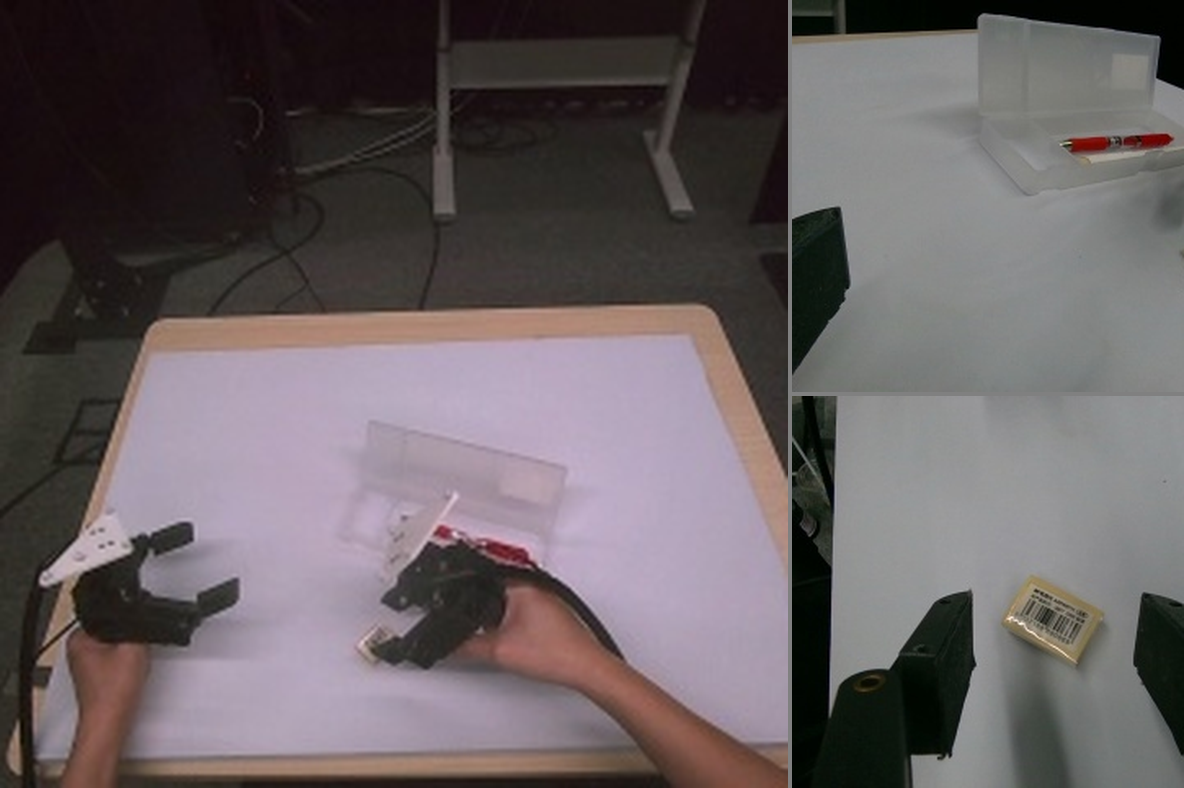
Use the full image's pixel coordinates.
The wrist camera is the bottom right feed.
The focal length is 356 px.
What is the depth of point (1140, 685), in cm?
13.3
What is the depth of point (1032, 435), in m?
0.181
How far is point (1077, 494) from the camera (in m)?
0.165
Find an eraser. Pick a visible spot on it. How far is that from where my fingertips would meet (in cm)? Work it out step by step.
Where the fingertips would meet: at (1048, 612), depth ~ 11.2 cm
Eraser: at (1054, 618), depth ~ 13.2 cm
Forward = object depth - fingertip depth = 13.2 - 11.2 = 2.0 cm
Right of the fingertips ~ 0.4 cm
Down from the fingertips ~ 0.4 cm
Straight-line distance = sqrt(forward**2 + right**2 + down**2) = sqrt(2.0**2 + 0.4**2 + 0.4**2) = 2.1 cm
